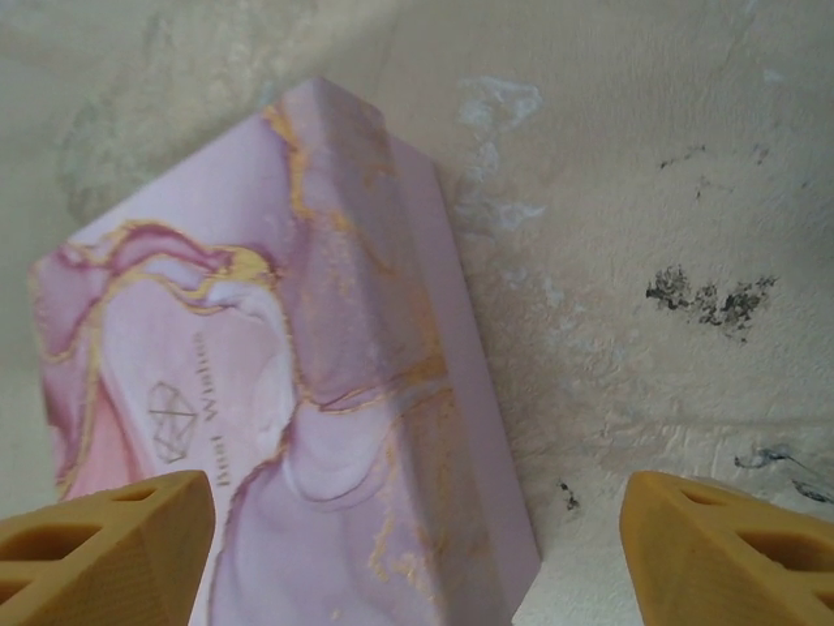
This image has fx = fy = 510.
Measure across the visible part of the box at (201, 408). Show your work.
Physical size: about 15.6 cm
Opposite edges: (54, 449), (476, 334)
Size in the image = sqrt((476 - 54)^2 + (449 - 334)^2) = 437 px
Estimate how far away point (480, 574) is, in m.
0.125
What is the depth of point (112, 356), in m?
0.168
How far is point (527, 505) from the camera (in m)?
0.170
